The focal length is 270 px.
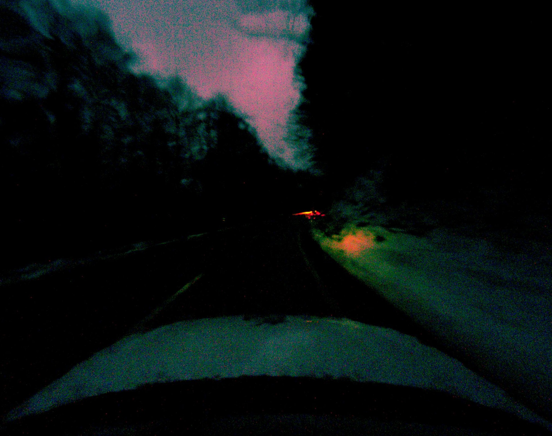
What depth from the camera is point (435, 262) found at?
21.2 feet

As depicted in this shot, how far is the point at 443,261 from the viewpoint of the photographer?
6.39m

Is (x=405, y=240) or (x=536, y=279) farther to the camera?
(x=405, y=240)

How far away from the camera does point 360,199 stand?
1215 cm

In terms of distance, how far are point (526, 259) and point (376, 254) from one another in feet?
11.9

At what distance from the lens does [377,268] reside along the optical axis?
22.8 feet

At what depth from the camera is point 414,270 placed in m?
6.28

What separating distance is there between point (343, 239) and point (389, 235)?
165 cm

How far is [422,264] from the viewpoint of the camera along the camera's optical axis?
6502 mm

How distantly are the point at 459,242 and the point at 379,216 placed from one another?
284 centimetres

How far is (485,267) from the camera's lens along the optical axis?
538 cm

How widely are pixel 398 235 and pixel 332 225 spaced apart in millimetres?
3874

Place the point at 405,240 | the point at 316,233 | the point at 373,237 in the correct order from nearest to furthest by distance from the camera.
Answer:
the point at 405,240 < the point at 373,237 < the point at 316,233

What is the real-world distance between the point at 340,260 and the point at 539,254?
4.12 meters

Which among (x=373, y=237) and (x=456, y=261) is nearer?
(x=456, y=261)

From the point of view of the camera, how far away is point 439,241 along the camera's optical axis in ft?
26.4

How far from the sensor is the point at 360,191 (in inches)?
505

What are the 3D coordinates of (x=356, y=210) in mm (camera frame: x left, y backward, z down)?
(-3422, -11722, -324)

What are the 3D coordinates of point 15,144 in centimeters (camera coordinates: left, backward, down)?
(1143, -1118, -318)

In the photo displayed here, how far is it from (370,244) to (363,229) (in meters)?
0.88

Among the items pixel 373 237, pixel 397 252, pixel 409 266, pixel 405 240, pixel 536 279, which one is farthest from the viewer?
pixel 373 237

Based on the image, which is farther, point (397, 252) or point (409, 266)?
point (397, 252)

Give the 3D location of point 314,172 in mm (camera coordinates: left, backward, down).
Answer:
(-4519, -32258, -5405)
